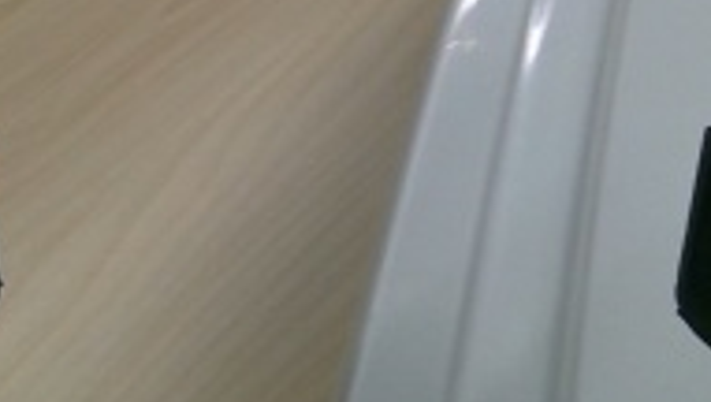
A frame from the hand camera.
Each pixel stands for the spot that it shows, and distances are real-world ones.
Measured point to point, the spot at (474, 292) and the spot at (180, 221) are 16.6 centimeters apart.
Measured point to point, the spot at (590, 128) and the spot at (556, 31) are 2.5 centimeters apart.
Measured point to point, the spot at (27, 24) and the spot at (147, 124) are 8.2 centimeters apart.
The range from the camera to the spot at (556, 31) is 19.2 centimeters.
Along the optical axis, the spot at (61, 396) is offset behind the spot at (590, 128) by 8.8 centimeters.
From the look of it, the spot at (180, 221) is 30.3 centimeters from the camera.
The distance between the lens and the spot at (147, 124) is 32.1 centimeters.
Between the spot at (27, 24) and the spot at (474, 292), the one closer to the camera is the spot at (474, 292).
